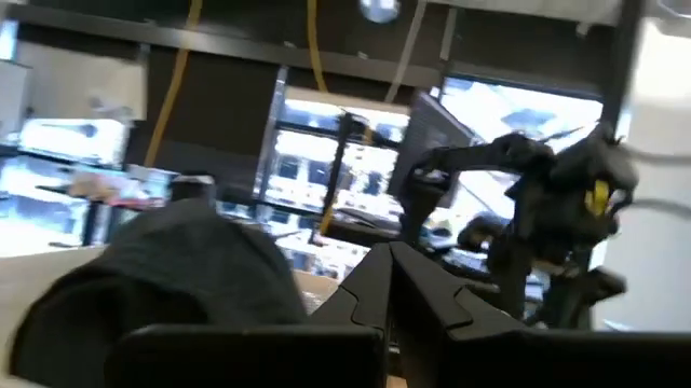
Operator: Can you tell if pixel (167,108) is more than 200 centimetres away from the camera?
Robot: yes
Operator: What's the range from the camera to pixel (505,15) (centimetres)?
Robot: 328.1 centimetres
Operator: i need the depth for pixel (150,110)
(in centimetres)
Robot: 340.4 centimetres
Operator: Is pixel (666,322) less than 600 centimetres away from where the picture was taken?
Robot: yes
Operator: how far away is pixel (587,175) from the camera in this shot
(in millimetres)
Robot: 376 millimetres
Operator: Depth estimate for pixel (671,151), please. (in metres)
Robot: 2.801 metres
